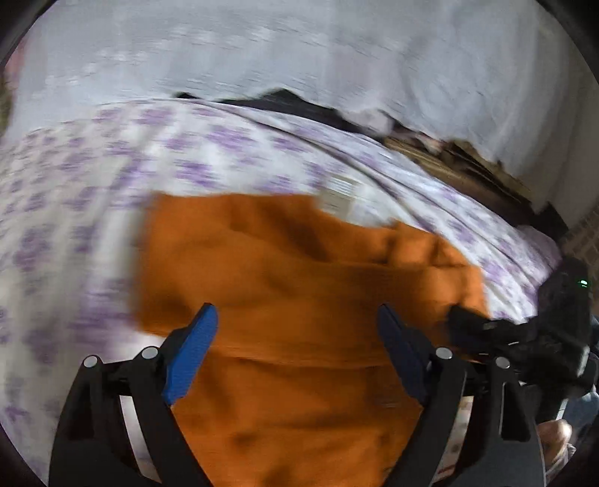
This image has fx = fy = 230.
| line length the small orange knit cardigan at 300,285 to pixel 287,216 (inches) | 3 |
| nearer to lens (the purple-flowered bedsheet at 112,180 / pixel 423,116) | purple-flowered bedsheet at 112,180 |
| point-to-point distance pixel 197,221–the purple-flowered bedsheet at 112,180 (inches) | 6 |
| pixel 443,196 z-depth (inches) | 13 |
